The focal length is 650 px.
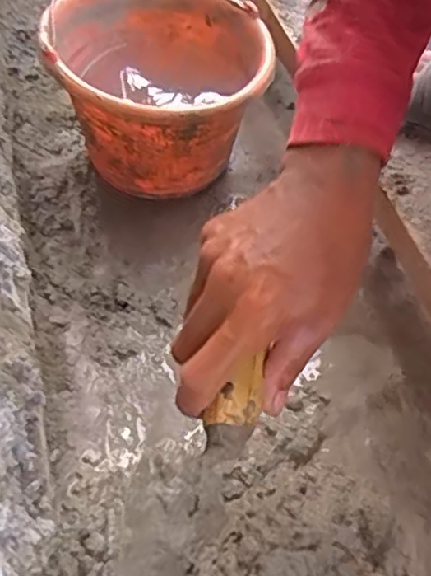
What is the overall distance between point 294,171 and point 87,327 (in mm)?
321

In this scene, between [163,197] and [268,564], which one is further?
[163,197]

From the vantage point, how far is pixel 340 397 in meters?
0.59

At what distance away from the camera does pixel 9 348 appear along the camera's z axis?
0.40 meters

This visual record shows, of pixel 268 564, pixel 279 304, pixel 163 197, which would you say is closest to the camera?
pixel 279 304

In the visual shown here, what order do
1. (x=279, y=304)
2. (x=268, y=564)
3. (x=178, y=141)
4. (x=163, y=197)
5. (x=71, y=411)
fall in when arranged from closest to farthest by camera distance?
1. (x=279, y=304)
2. (x=268, y=564)
3. (x=71, y=411)
4. (x=178, y=141)
5. (x=163, y=197)

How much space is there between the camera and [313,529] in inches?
17.74

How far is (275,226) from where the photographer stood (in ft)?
1.16

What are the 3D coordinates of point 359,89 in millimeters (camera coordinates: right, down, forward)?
(83, -114, 369)

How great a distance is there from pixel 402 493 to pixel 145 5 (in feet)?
1.91

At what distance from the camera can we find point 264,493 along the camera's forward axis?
1.680 ft

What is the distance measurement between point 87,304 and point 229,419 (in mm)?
327

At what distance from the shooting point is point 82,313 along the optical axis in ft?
2.08

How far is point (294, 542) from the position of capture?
43.5cm

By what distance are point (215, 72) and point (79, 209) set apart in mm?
221

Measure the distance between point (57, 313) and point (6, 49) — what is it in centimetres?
41.9

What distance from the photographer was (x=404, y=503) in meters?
0.55

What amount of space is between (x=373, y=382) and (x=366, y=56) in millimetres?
336

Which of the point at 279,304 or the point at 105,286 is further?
the point at 105,286

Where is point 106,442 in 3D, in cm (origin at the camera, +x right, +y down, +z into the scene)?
(-9.0, 12.8, 56.0)

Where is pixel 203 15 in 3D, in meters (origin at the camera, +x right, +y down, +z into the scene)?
(-0.013, -0.313, 0.744)

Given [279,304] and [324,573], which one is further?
[324,573]

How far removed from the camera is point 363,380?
61.2 centimetres
